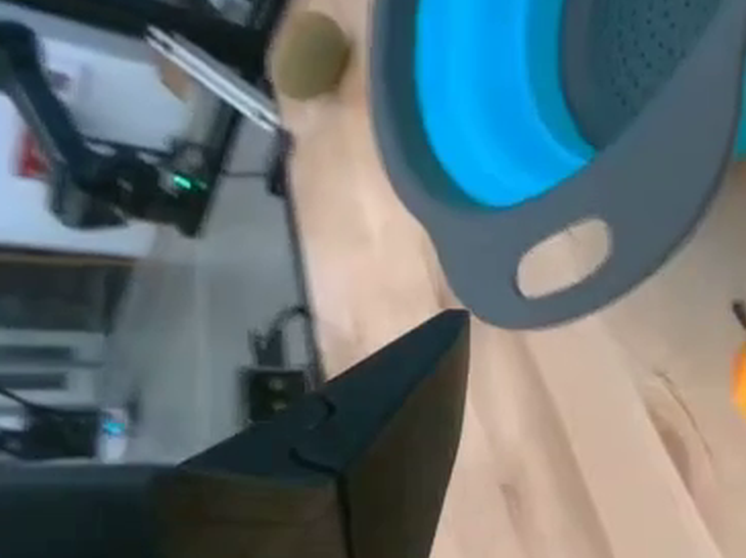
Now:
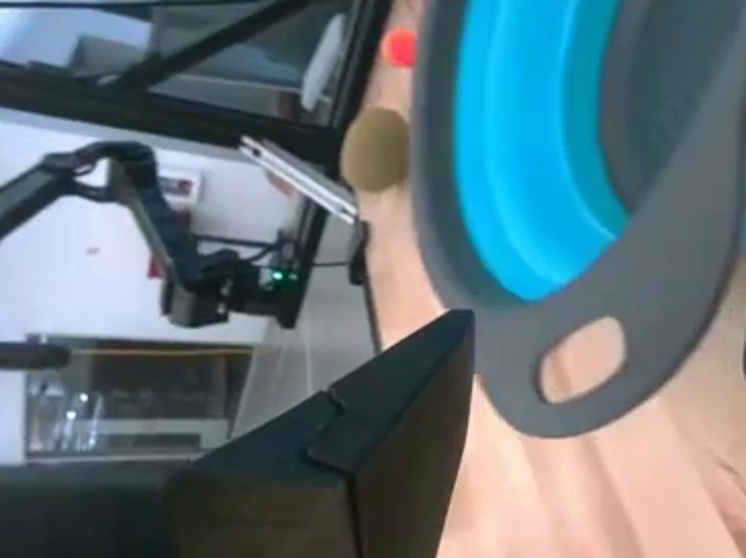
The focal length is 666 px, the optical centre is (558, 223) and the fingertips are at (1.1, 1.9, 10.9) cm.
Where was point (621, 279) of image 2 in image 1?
[608, 186]
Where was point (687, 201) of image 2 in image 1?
[684, 116]
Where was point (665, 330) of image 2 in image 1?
[651, 232]
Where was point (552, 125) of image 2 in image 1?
[515, 45]
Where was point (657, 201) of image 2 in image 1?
[650, 116]
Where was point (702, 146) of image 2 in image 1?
[703, 65]
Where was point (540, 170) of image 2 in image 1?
[501, 88]
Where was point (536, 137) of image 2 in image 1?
[498, 55]
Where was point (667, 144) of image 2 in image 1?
[653, 67]
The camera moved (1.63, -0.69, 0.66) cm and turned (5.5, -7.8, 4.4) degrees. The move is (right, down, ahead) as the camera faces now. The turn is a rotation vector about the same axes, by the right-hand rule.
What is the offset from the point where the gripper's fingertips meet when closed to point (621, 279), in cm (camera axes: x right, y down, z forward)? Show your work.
Same point in image 1: (608, 186)
Lens distortion: small
With the camera's turn undone = (608, 186) rotated by (-5.5, 7.8, -4.4) degrees = (700, 243)
Shift in x = 700 - 621 = 79 px
Pixels from centre = 700 - 558 = 142 px
Depth = (focal length × move right - pixels from centre × move ahead) / shift = (666 × 1.63 - 142 × 0.66) / 79 = (1085.58 - 93.72) / 79 = 991.86 / 79 = 12.6 cm
Right of the camera = (x - centre x) × depth / focal length = (621 - 558) × 12.6 / 666 = 1.2 cm
Down from the camera = (y - centre y) × depth / focal length = (279 - 223) × 12.6 / 666 = 1.1 cm
From the fingertips = (right, down, depth) - fingertips = (1.2, 1.1, 12.6) - (1.1, 1.9, 10.9) = (0.1, -0.8, 1.7) cm
Between the fingers? no
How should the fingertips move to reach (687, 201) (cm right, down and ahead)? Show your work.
Same point in image 1: (684, 116)
Lens distortion: small
With the camera's turn undone = (684, 116) rotated by (-5.5, 7.8, -4.4) degrees = (772, 165)
Shift in x = 772 - 687 = 85 px
Pixels from centre = 772 - 558 = 214 px
Depth = (focal length × move right - pixels from centre × move ahead) / shift = (666 × 1.63 - 214 × 0.66) / 85 = (1085.58 - 141.24) / 85 = 944.34 / 85 = 11.1 cm
Right of the camera = (x - centre x) × depth / focal length = (687 - 558) × 11.1 / 666 = 2.1 cm
Down from the camera = (y - centre y) × depth / focal length = (201 - 223) × 11.1 / 666 = -0.4 cm
From the fingertips = (right, down, depth) - fingertips = (2.1, -0.4, 11.1) - (1.1, 1.9, 10.9) = (1.0, -2.3, 0.2) cm
Between the fingers? no
